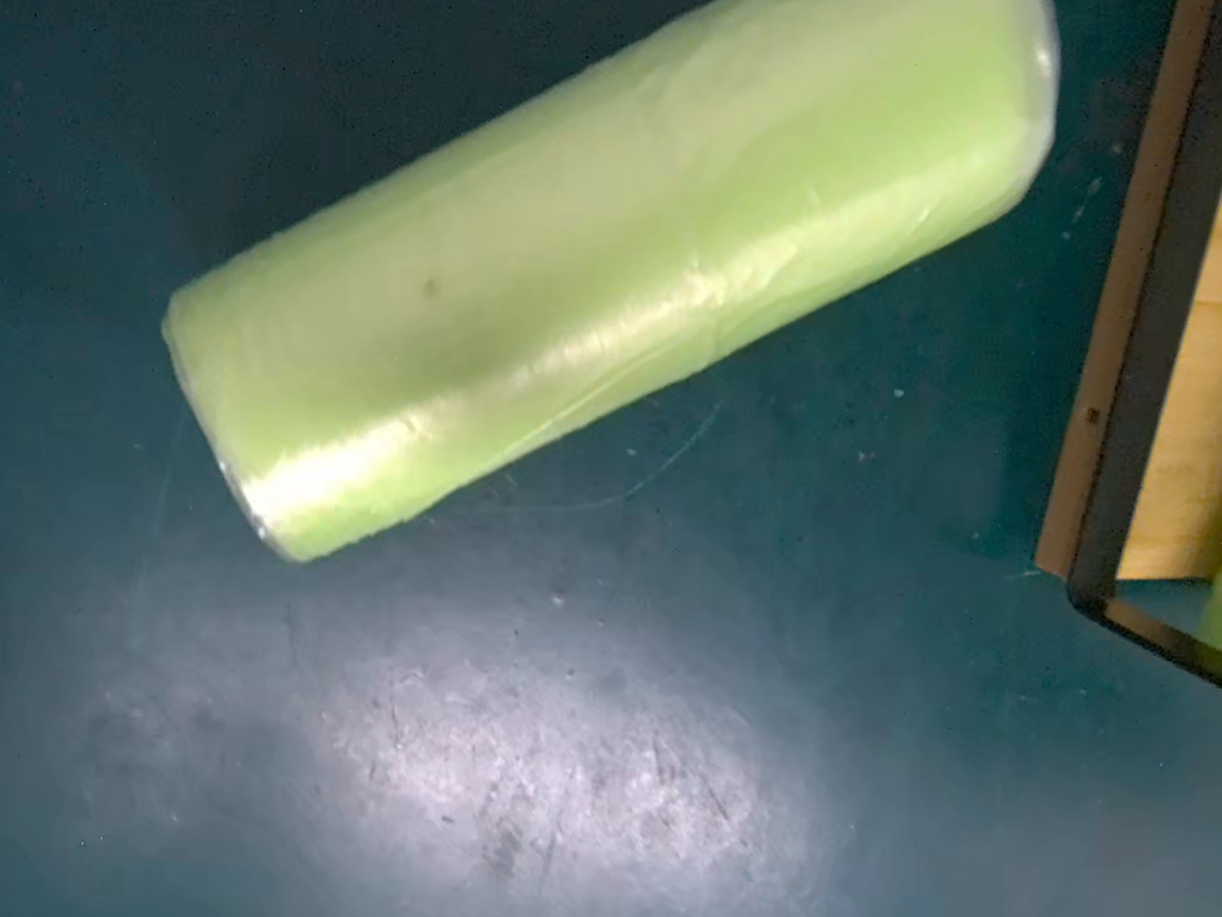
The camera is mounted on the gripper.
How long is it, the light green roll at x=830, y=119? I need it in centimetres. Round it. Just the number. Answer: 14
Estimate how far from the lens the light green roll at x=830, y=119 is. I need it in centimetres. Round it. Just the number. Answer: 12
